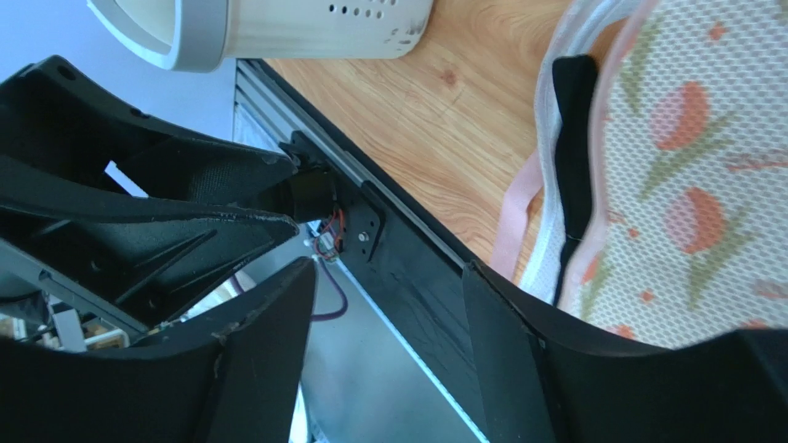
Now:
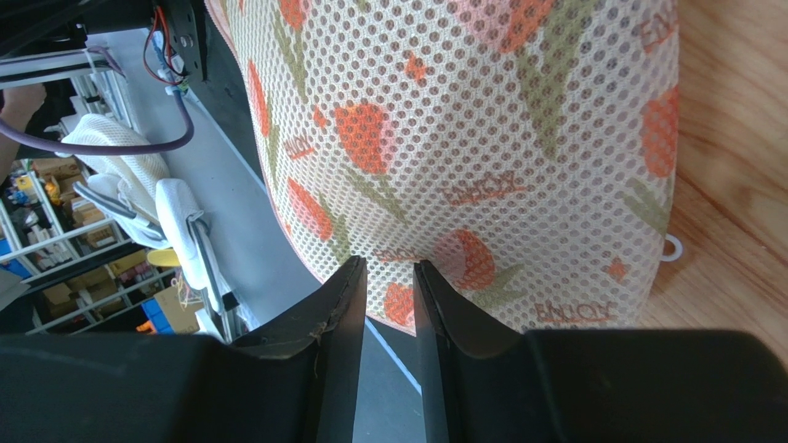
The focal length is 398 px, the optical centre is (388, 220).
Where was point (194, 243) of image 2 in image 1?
hidden
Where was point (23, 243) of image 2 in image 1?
hidden
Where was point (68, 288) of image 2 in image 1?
hidden
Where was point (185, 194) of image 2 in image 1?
hidden
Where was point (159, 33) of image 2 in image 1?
[325, 221]
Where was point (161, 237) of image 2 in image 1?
hidden
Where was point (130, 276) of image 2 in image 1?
hidden
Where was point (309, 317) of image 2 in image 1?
on the gripper
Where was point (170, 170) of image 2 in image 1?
hidden
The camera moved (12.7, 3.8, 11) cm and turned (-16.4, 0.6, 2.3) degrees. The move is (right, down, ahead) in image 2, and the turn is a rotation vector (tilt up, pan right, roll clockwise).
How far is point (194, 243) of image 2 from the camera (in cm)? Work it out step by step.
Match in image 1: hidden, so can't triangulate
Depth ~ 58.6 cm
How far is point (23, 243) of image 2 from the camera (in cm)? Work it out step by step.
Match in image 1: hidden, so can't triangulate
Depth ~ 383.1 cm
